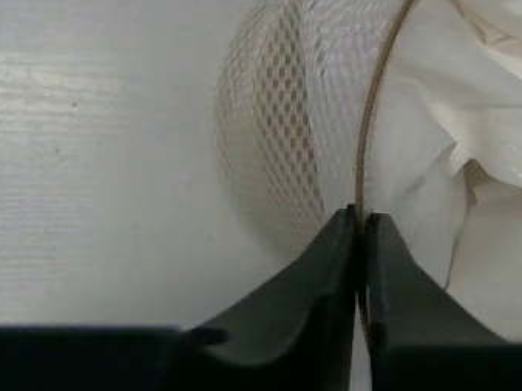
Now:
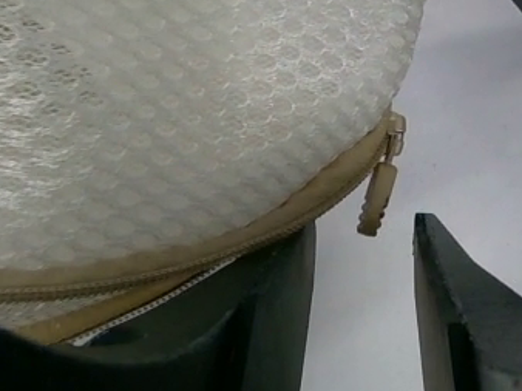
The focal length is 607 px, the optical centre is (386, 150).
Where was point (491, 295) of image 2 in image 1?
on the gripper
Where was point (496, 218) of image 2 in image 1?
out of view
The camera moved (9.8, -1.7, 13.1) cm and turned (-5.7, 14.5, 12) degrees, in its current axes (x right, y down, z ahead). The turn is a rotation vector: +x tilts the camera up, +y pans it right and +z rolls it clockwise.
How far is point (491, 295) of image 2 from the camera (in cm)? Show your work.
In image 1: it moves with the camera, so can't triangulate
Depth ≈ 9.2 cm
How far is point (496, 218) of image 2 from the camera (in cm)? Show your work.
In image 1: out of view, so can't triangulate
Depth ≈ 35.0 cm
